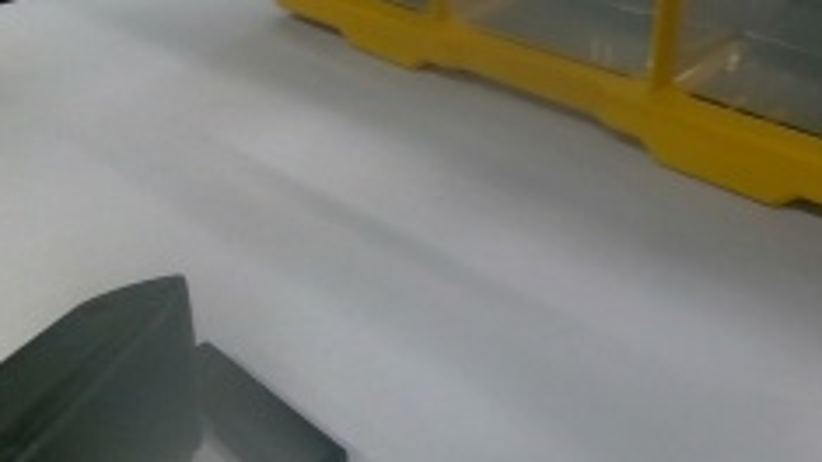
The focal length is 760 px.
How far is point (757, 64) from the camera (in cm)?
26.2
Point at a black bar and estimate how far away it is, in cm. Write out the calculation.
Position in the image: (267, 449)
Edge pixels: (228, 454), (282, 399)
Size in pixels = √((282 − 228)² + (454 − 399)²) = 77 px
Real size ≈ 1.8 cm
Distance = focal length × real size / size in pixels = 760 × 1.8 / 77 = 17.8 cm
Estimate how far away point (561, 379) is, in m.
0.206
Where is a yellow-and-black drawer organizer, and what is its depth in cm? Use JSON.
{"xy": [722, 131], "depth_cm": 26.7}
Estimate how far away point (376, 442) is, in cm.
19.3
